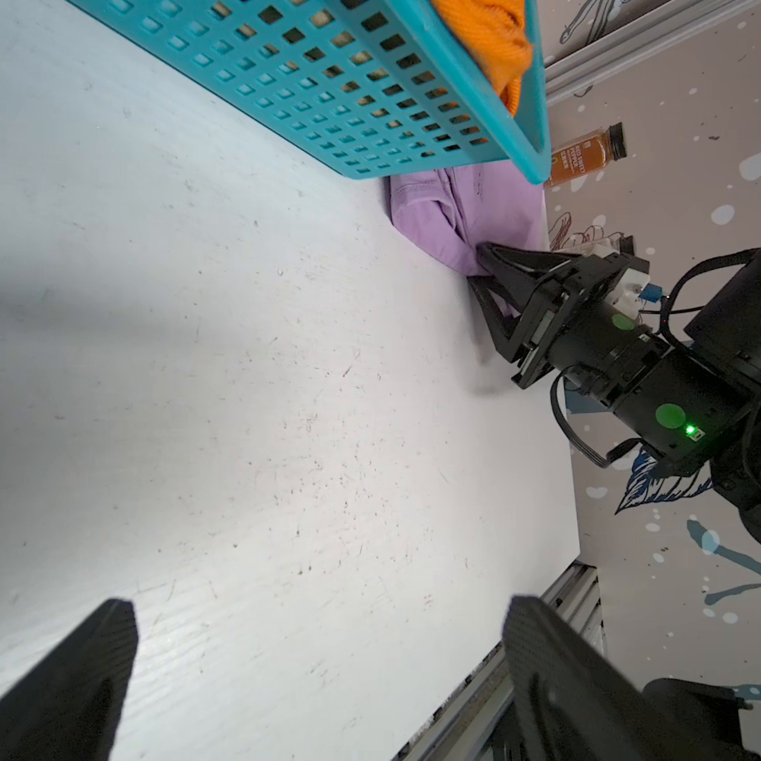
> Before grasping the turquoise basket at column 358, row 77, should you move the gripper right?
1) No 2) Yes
2)
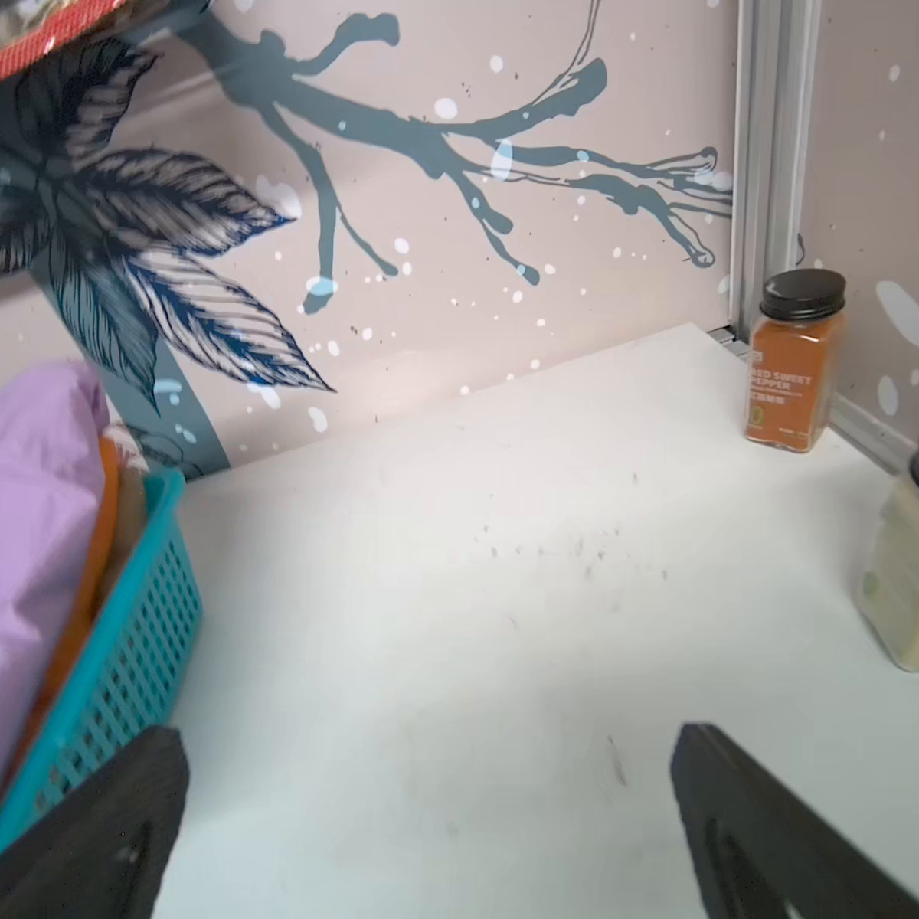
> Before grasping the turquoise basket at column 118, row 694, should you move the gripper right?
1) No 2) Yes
1)
